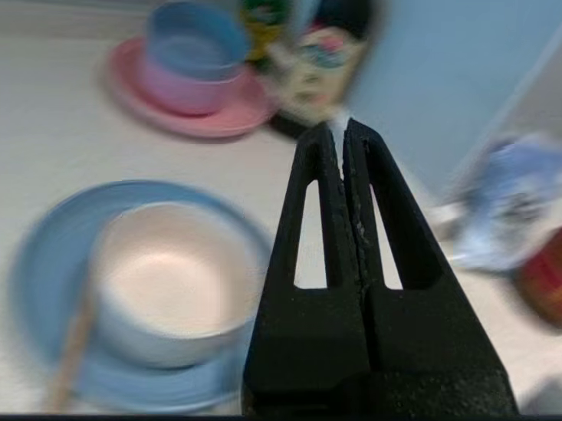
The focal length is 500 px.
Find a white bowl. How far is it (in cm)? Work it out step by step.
Location: (179, 268)
Edge pixels: (162, 366), (189, 204)
Size in the image = sqrt((189 - 162)**2 + (366 - 204)**2) = 164 px
Actual size ~ 11.0 cm
Distance = focal length * actual size / size in the image = 500 * 11.0 / 164 = 33.5 cm
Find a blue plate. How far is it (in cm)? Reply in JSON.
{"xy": [121, 385], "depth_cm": 29.5}
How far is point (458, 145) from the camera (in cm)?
51.7
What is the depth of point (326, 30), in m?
0.521
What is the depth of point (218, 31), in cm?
57.4
